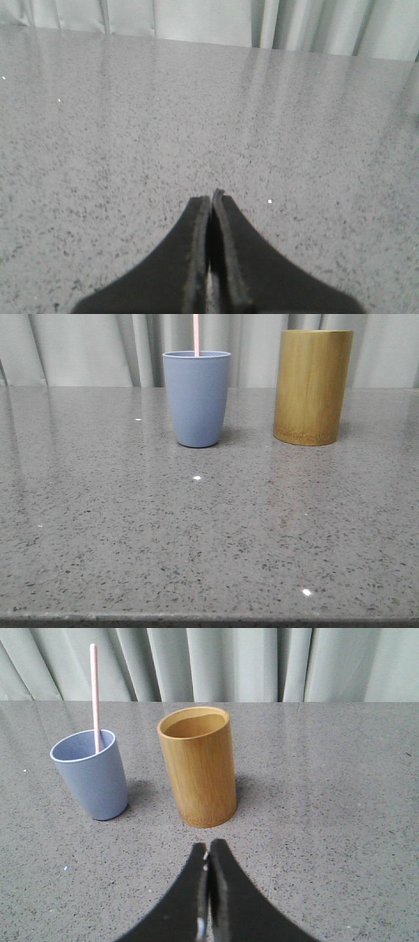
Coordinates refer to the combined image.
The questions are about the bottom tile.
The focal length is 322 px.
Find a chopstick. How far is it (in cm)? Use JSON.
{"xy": [95, 696], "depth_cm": 40.6}
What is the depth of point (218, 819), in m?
0.396
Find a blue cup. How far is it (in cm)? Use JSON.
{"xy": [92, 774], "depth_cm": 37.9}
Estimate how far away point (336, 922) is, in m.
0.289
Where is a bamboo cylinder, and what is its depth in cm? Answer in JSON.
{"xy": [197, 765], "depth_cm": 34.3}
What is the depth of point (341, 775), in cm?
45.6
